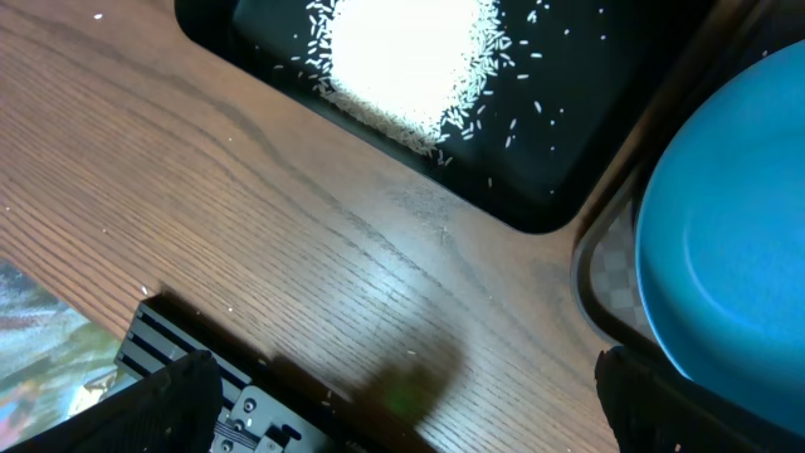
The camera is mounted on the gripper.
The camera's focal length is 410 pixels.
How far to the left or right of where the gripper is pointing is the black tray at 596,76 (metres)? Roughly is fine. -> right by 0.11 m
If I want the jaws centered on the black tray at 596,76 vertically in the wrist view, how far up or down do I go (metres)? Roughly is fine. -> up by 0.05 m
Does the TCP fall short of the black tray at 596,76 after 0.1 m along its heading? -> yes
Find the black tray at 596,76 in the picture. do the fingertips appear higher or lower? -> lower
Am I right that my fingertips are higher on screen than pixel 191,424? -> yes
